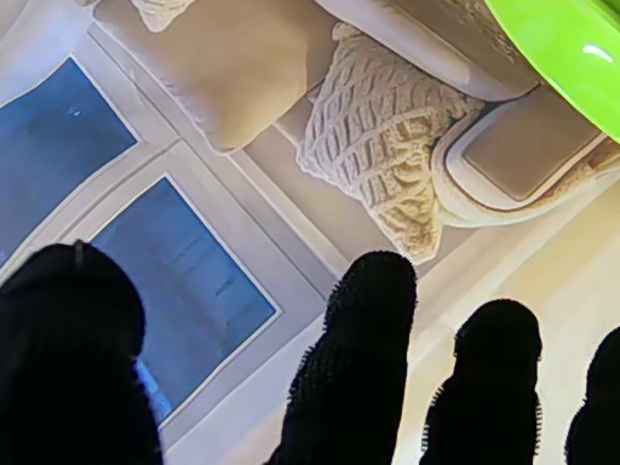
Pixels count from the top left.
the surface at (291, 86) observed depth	28.3 in
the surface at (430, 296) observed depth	23.2 in
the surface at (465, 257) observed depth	23.2 in
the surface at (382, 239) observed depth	24.0 in
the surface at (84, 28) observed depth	34.2 in
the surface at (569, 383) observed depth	21.0 in
